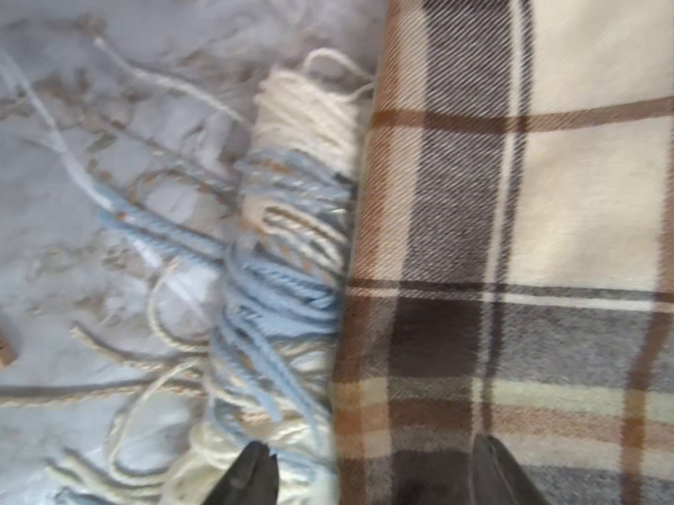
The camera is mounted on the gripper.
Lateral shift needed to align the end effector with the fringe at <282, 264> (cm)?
Left by 4.7 centimetres
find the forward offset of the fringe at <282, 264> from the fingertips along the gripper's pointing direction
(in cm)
10.7 centimetres
